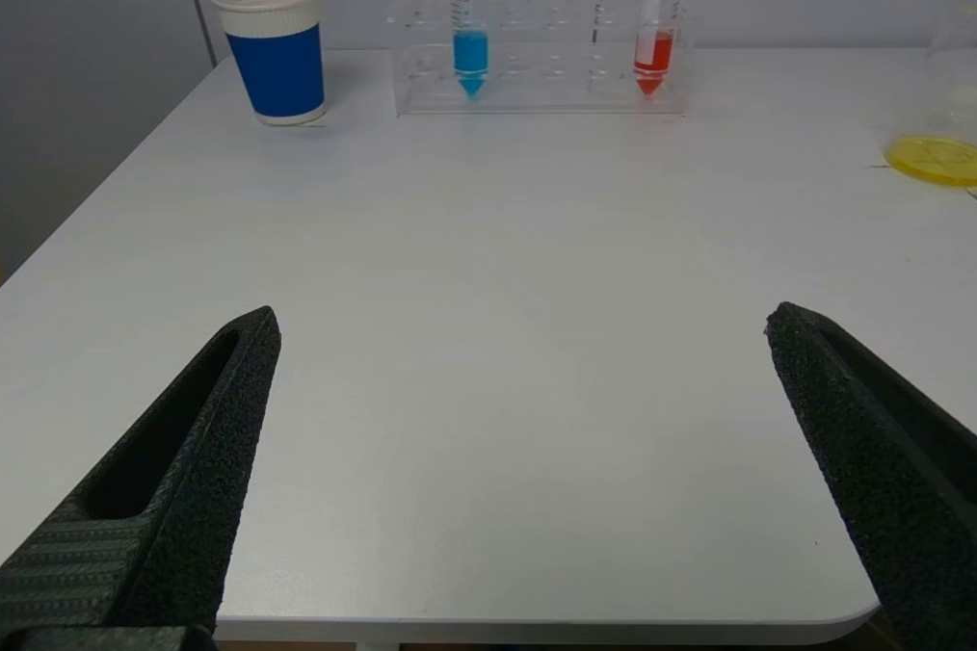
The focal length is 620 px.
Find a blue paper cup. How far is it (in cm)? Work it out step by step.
Pixel: (293, 51)
Edge pixels: (236, 63), (320, 59)
Size in the image = √((320 - 236)² + (63 - 59)²) = 84 px
Real size ≈ 6.4 cm
Distance from the camera = focal length · real size / size in the image = 620 · 6.4 / 84 = 47.2 cm
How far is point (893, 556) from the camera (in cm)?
8.3
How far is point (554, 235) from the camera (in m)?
0.39
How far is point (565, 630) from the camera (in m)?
0.21
